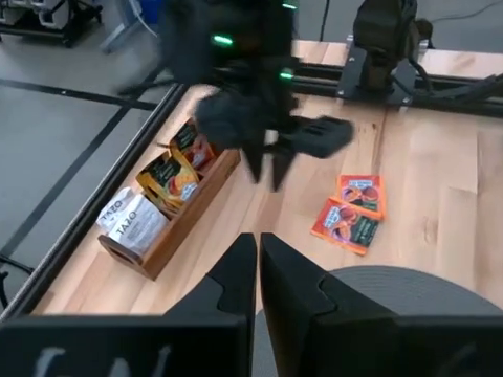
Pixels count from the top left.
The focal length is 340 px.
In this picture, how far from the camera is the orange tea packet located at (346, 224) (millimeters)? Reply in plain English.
The distance from the camera to the orange tea packet located at (346, 224) is 464 millimeters.
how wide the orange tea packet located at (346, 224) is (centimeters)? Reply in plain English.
The width across the orange tea packet located at (346, 224) works out to 7.6 centimeters.
